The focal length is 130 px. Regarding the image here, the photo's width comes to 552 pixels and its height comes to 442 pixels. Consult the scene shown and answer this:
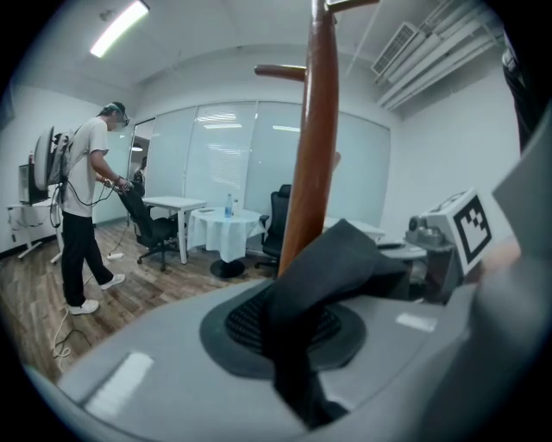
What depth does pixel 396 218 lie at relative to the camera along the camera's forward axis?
1.713 meters

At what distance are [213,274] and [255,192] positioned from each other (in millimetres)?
1246

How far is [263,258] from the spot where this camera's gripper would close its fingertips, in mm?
1938

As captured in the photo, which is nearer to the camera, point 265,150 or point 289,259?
point 289,259

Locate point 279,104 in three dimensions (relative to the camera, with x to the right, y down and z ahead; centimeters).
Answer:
(4.2, -171.9, 160.8)

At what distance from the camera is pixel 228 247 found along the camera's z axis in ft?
3.576

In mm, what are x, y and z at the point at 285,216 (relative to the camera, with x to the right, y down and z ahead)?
(113, -10, 1660)

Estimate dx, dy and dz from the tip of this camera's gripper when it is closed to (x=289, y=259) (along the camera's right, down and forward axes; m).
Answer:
(0.003, -0.015, 0.003)

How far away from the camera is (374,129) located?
62.11 inches

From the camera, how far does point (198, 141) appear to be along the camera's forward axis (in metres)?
1.759

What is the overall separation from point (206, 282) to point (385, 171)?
296.4 centimetres

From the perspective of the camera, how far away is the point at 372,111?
59.51 inches

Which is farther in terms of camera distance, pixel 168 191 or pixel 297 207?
pixel 168 191

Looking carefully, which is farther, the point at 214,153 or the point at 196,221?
the point at 214,153

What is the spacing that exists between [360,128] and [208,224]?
2.476 m

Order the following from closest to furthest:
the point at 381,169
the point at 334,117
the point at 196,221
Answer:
the point at 334,117 < the point at 196,221 < the point at 381,169

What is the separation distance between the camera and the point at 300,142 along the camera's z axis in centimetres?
9.5

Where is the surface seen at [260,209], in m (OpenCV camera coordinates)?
(-0.239, -0.114, 1.900)

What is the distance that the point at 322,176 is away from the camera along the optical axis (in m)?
0.094

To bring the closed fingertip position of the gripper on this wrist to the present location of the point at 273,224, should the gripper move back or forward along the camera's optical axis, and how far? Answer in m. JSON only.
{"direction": "forward", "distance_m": 1.551}

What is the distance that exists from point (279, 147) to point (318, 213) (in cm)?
191.7

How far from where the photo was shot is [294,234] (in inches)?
4.14

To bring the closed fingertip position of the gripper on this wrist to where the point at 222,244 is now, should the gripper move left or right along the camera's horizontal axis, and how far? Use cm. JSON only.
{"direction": "left", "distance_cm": 49.0}

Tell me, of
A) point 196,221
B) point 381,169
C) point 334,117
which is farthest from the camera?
point 381,169

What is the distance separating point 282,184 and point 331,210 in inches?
32.39

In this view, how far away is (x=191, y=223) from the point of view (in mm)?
1124

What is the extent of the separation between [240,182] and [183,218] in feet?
3.016
